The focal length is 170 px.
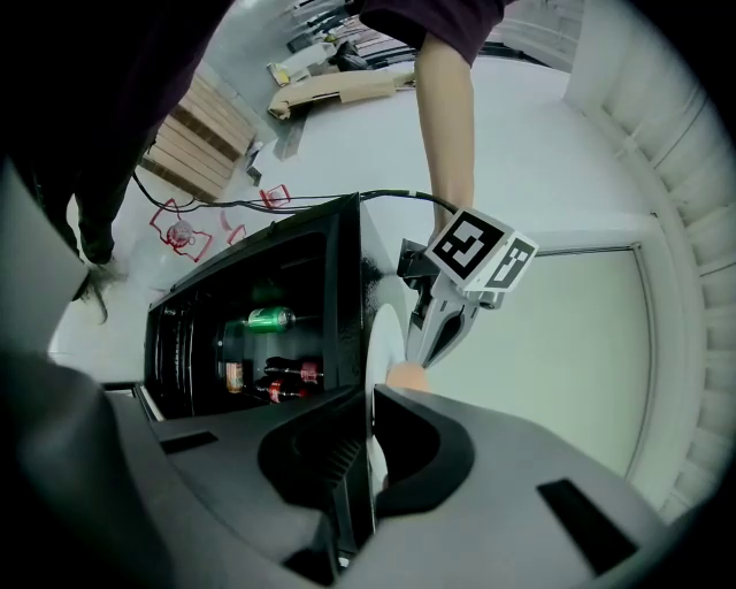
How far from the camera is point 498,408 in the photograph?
23.65 inches

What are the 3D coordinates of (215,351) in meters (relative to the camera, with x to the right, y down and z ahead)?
(-0.641, 0.238, 0.563)

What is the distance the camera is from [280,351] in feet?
1.623

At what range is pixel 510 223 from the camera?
0.528 m

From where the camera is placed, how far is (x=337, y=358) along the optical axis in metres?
0.124

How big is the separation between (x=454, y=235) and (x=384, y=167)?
88.1 centimetres

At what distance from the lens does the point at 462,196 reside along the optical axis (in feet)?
0.594

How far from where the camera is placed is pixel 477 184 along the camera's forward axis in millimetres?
611

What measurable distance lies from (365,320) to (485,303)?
0.495 ft

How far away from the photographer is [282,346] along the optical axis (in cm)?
49.4

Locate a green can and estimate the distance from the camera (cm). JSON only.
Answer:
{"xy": [267, 319], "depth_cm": 38.2}

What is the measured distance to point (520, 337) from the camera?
61.3 centimetres

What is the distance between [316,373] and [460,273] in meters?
0.406

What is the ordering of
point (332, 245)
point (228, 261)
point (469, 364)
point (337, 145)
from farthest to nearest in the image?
point (337, 145) → point (469, 364) → point (228, 261) → point (332, 245)

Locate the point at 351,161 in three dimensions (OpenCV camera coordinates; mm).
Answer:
(-108, -778, 870)

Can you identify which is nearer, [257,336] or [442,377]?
[257,336]

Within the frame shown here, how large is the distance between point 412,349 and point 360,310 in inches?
4.45

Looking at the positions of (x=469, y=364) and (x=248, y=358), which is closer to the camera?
(x=248, y=358)
